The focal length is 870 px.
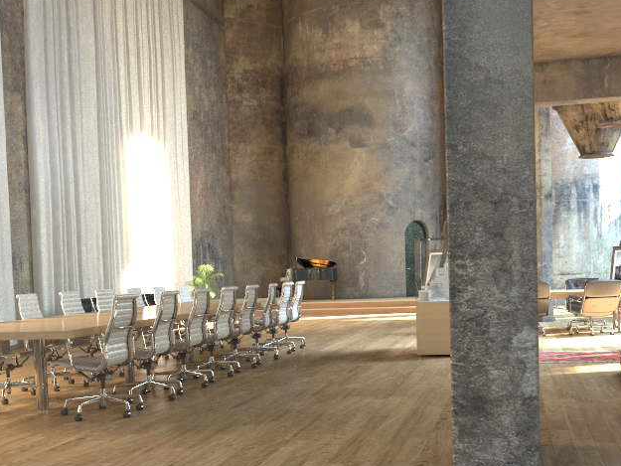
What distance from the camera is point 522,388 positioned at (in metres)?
4.46

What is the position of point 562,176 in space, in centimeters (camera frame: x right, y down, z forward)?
(706, -156, 2486)

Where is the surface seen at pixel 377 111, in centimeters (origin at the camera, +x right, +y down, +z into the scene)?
(195, -352, 2622)

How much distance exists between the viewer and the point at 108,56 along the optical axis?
1907 centimetres

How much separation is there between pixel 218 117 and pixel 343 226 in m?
4.93

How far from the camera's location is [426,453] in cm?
532

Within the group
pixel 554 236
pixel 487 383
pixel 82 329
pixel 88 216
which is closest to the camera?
pixel 487 383

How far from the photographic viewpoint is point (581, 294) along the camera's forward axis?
1432 cm

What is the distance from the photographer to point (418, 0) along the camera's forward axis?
26.8 m

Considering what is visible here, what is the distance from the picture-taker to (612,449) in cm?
528

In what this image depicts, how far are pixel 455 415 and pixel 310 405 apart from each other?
3040mm

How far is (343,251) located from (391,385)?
17601 mm

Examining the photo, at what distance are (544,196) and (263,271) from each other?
11669 mm

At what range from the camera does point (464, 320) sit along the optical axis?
454 cm

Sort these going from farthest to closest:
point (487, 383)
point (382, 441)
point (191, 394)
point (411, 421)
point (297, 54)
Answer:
1. point (297, 54)
2. point (191, 394)
3. point (411, 421)
4. point (382, 441)
5. point (487, 383)

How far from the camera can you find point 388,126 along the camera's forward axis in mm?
26233

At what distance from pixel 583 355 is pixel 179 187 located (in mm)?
13780

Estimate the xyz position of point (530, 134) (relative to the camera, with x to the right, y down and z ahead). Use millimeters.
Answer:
(1109, -491, 4508)

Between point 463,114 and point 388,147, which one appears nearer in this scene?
point 463,114

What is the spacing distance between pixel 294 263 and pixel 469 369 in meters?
23.3

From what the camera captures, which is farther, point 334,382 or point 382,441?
point 334,382

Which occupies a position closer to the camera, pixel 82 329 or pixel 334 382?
pixel 82 329

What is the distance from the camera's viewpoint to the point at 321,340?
14.7 metres
